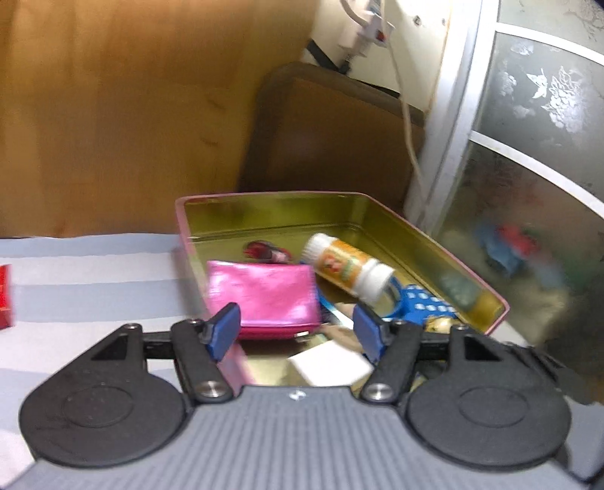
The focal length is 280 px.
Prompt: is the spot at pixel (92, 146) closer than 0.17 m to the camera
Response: No

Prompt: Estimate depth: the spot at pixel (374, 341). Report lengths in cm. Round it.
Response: Approximately 11 cm

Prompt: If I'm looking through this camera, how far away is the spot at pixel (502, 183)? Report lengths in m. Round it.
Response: Approximately 0.45 m

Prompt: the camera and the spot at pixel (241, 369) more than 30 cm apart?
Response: No

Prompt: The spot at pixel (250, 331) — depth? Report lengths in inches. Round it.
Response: Approximately 9 in

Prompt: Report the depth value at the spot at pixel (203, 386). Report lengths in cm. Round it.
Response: Approximately 6 cm

